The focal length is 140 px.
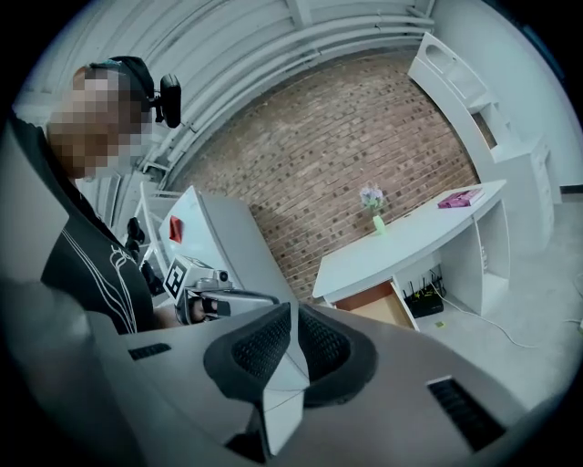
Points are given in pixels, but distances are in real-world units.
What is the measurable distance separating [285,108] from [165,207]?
5.405ft

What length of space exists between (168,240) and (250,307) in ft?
3.46

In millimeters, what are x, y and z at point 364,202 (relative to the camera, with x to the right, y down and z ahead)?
(520, -206, 907)

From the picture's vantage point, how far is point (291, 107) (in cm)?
114.1

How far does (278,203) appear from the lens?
1273mm

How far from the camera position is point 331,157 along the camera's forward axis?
110.9 cm

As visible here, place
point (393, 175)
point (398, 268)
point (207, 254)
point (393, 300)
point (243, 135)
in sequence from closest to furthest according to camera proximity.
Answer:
point (398, 268) → point (393, 300) → point (207, 254) → point (393, 175) → point (243, 135)

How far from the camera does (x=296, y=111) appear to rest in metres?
1.13

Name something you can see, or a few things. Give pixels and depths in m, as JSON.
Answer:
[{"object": "drawer", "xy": [378, 307], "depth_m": 0.587}]

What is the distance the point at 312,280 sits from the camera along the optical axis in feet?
4.14

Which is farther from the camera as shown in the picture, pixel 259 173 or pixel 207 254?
pixel 259 173

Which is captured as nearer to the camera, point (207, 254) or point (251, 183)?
point (207, 254)

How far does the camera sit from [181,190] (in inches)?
62.98

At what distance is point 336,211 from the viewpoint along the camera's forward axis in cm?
114.9

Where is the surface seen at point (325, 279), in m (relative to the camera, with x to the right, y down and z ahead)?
(0.180, 0.259, 0.708)

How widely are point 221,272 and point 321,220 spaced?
104.4cm

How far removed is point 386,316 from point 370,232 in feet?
2.38

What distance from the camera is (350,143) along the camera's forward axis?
1.05m
